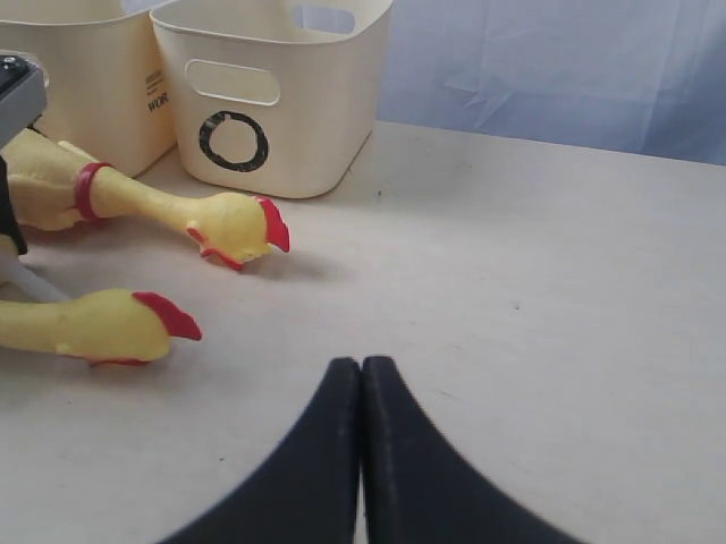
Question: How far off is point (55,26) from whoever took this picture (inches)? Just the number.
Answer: 16.4

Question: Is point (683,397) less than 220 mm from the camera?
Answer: No

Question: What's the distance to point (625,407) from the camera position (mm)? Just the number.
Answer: 343

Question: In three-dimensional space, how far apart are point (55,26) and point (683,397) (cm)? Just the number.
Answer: 50.3

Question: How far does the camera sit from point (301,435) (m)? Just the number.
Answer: 0.085

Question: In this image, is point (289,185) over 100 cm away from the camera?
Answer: No

